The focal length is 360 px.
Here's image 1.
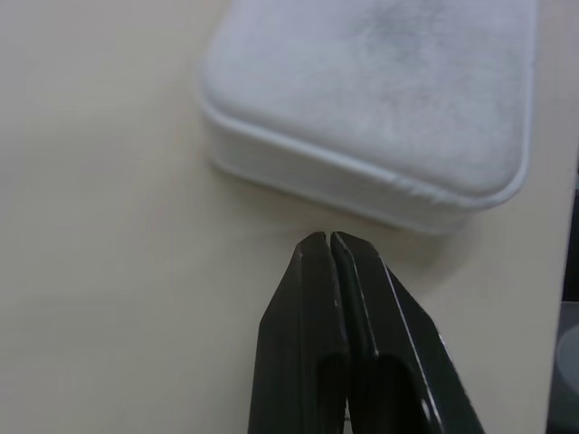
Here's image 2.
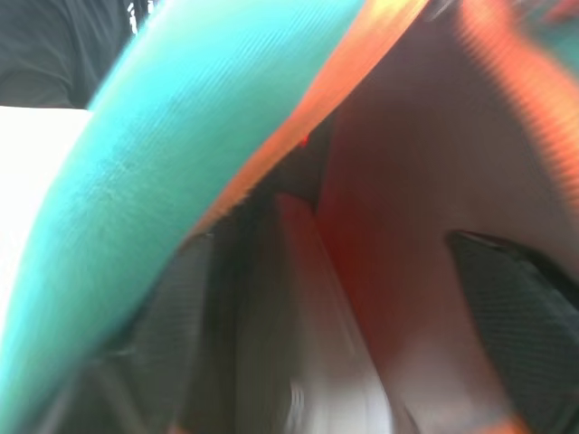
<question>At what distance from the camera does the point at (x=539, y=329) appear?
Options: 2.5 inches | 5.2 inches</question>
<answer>2.5 inches</answer>
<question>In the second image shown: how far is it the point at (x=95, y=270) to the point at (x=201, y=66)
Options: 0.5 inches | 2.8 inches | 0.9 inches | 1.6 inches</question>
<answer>1.6 inches</answer>
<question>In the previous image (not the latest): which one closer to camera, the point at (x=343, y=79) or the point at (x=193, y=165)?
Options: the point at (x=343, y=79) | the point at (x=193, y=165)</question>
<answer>the point at (x=343, y=79)</answer>
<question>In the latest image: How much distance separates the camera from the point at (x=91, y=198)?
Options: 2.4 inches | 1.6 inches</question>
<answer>2.4 inches</answer>
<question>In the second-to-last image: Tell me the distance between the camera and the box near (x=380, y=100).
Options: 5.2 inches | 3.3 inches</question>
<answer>3.3 inches</answer>
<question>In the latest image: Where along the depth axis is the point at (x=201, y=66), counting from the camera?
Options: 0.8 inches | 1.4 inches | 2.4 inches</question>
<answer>2.4 inches</answer>
